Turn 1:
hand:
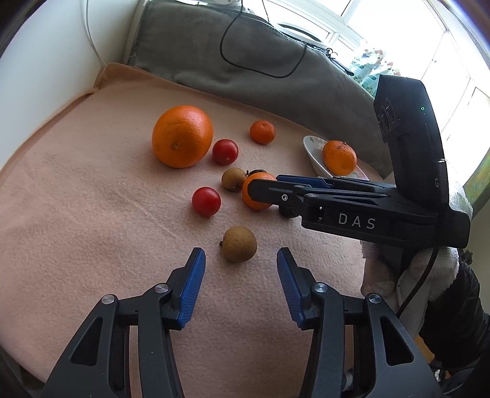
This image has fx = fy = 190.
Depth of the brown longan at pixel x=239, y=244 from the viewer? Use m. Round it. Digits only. 0.13
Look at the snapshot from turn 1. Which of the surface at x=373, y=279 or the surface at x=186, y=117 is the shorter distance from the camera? surface at x=373, y=279
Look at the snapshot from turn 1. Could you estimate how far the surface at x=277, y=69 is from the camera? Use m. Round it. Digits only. 0.30
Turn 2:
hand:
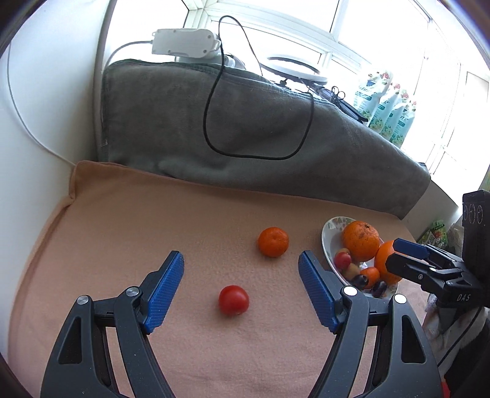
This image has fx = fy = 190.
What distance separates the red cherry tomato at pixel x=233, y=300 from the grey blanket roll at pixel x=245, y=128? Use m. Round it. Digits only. 0.22
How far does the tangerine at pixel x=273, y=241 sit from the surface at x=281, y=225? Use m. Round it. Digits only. 0.07
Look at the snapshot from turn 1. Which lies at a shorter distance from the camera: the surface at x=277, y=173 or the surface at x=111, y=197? surface at x=111, y=197
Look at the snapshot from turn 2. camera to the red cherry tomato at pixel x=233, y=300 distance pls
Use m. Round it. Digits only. 0.17
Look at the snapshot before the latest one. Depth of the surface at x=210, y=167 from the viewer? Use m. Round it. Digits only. 0.21
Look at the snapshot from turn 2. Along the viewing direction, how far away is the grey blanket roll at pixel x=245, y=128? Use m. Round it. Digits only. 0.26
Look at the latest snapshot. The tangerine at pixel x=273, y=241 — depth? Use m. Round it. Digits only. 0.23
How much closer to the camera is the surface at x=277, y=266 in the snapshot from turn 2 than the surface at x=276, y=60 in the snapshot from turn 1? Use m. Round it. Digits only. 0.05
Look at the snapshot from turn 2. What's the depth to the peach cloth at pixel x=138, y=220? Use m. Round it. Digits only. 0.23
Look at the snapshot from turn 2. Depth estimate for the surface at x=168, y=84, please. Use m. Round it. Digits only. 0.22
